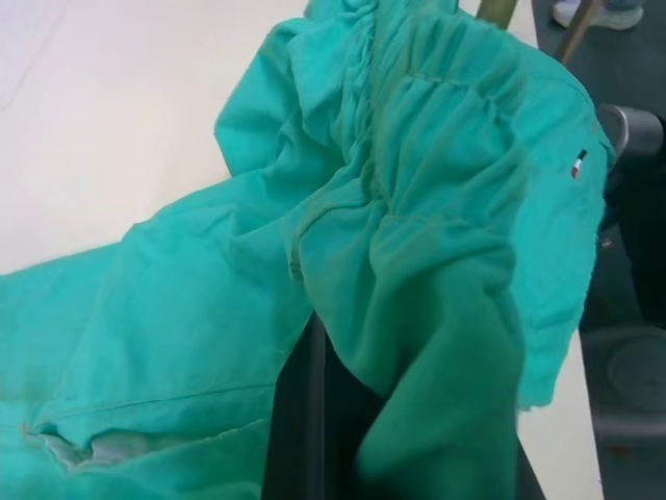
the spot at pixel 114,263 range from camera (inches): 7.7
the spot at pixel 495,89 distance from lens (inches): 2.9
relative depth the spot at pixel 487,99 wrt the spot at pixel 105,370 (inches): -3.8
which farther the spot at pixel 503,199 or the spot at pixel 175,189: spot at pixel 175,189
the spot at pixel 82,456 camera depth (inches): 6.2
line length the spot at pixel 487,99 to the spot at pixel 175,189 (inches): 8.4
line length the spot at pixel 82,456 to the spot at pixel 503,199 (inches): 7.1
